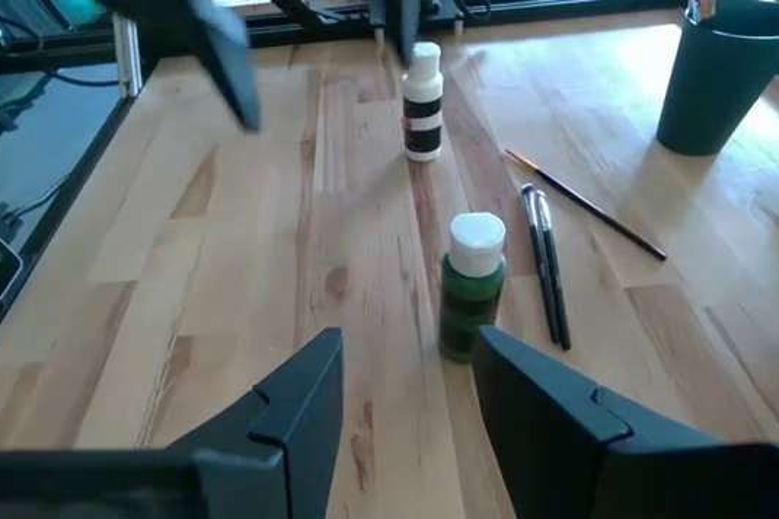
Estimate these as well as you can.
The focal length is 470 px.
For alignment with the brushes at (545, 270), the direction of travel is right.
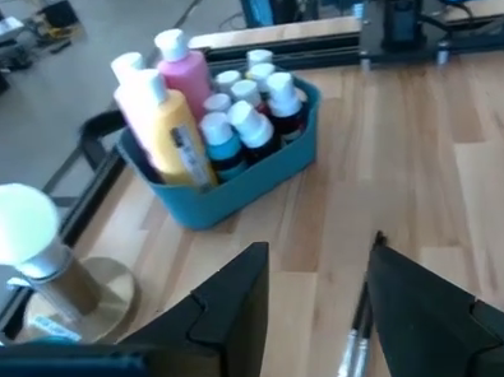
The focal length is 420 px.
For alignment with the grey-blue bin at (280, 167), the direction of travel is left.
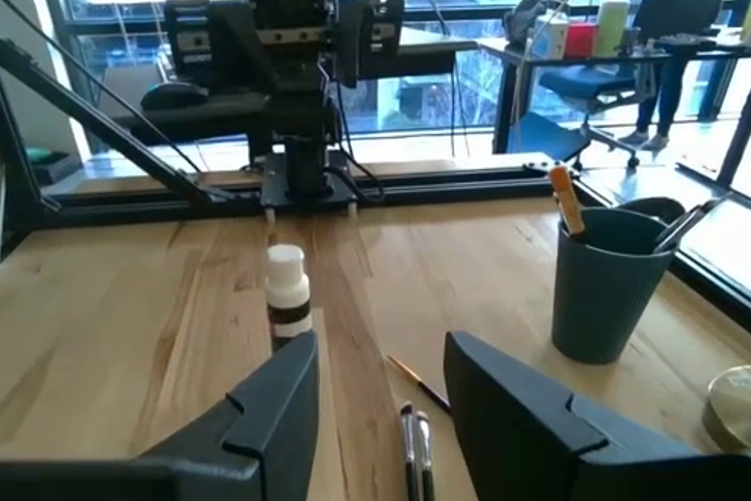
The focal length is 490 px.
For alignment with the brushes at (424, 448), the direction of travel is right.
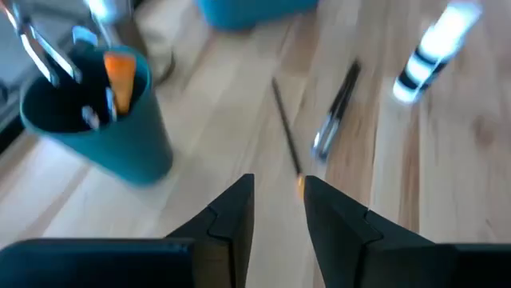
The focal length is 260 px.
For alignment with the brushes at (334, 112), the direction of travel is right.
